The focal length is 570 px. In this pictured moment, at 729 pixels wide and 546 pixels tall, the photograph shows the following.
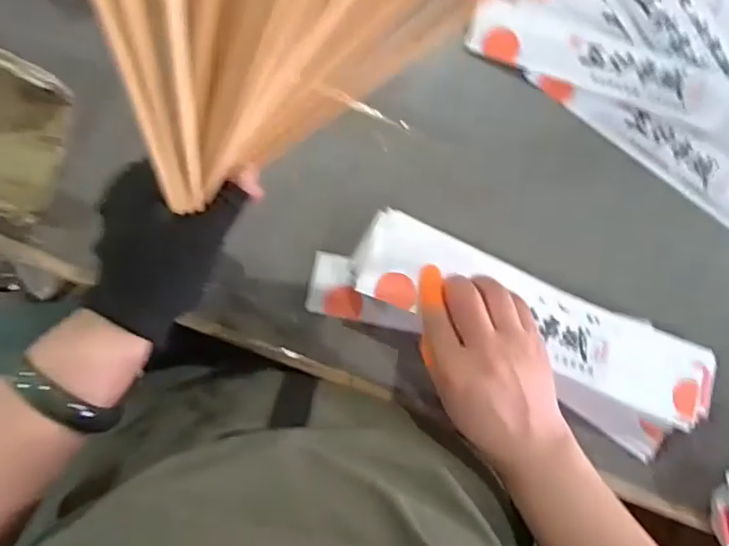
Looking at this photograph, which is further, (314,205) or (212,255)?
(314,205)

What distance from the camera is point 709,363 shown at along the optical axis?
17.23 inches

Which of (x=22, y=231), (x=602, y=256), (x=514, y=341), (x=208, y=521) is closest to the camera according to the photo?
(x=208, y=521)

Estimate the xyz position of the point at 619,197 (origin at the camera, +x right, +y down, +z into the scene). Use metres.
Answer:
(0.215, -0.064, 0.465)

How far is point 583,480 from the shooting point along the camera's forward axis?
0.378 meters

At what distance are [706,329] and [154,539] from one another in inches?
16.27

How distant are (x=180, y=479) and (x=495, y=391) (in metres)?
0.190

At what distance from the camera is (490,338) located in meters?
0.364

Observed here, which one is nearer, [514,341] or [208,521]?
[208,521]

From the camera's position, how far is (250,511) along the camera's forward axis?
0.283 meters

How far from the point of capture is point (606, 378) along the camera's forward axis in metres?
0.424

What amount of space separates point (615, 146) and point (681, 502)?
292 millimetres

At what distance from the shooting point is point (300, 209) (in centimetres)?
44.6

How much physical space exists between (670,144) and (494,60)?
0.164 meters

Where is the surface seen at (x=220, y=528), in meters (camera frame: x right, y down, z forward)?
(-0.065, 0.118, 0.274)

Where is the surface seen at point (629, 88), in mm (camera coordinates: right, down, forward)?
(216, -151, 448)

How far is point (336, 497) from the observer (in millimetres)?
301

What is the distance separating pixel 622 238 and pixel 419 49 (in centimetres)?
23.1

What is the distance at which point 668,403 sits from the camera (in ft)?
1.412

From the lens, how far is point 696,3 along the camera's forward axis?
1.443ft

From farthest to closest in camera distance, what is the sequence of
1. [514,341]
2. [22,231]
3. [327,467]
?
[22,231] > [514,341] > [327,467]

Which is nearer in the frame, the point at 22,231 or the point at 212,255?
the point at 212,255

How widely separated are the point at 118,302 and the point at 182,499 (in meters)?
0.114
